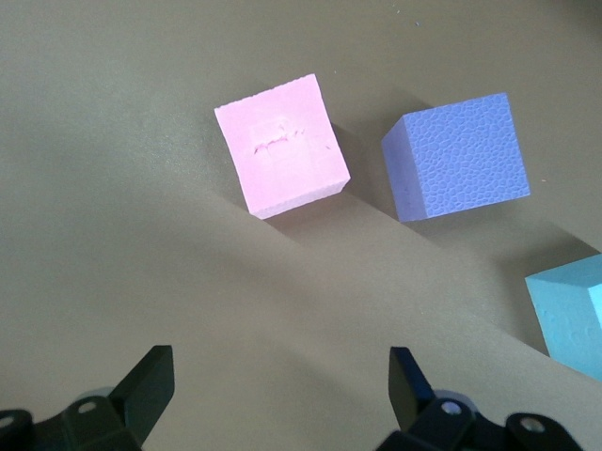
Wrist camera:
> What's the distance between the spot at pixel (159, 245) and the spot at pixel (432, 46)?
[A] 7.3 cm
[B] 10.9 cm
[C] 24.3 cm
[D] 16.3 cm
[C] 24.3 cm
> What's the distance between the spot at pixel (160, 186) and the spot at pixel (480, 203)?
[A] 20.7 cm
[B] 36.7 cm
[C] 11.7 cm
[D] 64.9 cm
[A] 20.7 cm
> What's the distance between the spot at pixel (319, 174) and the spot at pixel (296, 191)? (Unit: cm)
1.6 cm
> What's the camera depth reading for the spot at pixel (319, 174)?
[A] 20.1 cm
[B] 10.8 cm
[A] 20.1 cm
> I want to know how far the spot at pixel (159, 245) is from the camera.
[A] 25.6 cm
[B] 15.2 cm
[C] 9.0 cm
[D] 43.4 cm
[A] 25.6 cm
